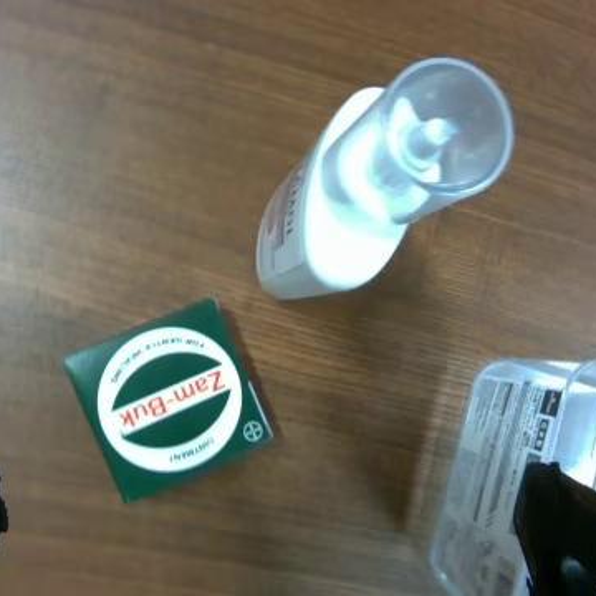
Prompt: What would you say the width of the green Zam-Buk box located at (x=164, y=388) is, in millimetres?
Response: Around 62 millimetres, I'd say.

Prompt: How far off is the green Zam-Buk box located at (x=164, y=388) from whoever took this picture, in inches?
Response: It's roughly 8.3 inches from the lens.

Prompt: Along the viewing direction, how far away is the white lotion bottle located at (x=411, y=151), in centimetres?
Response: Close to 11.9 centimetres.

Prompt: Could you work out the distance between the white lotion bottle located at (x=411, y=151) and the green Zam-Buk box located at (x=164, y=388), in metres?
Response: Just about 0.134 metres.

